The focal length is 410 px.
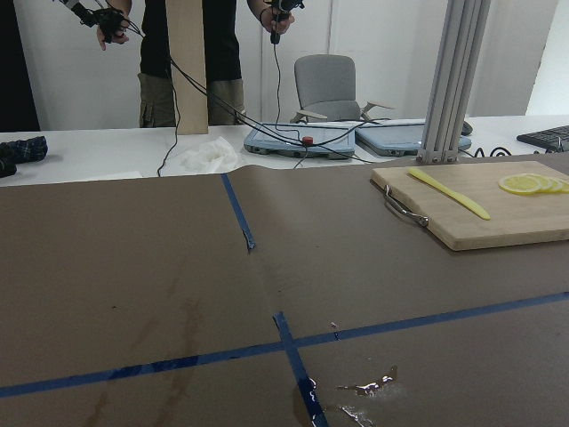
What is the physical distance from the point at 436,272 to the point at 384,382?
175 mm

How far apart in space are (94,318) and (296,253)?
216mm

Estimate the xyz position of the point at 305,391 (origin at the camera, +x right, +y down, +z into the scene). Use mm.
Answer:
(15, 130, 305)

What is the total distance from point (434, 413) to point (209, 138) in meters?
1.044

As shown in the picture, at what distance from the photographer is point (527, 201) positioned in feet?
1.929

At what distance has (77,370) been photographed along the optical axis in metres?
0.313

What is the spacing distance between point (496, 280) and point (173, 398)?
344mm

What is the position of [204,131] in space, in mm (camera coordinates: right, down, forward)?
(-241, -255, 1244)

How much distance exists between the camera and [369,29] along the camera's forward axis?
8.391 ft

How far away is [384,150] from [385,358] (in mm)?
847

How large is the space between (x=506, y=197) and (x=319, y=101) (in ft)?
5.814

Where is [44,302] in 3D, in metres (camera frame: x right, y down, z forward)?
(-0.222, 0.080, 0.381)

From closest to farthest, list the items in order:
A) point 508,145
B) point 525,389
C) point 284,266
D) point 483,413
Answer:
point 483,413, point 525,389, point 284,266, point 508,145

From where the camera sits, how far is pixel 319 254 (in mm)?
473

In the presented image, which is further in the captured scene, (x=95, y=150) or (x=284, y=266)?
(x=95, y=150)

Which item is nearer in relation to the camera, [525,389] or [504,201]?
[525,389]

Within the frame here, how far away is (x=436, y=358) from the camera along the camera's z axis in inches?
13.33

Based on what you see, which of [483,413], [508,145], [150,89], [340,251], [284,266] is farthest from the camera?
[150,89]

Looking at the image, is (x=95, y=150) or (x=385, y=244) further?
(x=95, y=150)

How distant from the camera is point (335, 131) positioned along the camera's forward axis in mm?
1211

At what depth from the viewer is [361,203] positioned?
604mm

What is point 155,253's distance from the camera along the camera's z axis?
464 mm

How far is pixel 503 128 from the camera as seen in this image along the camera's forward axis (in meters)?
1.442
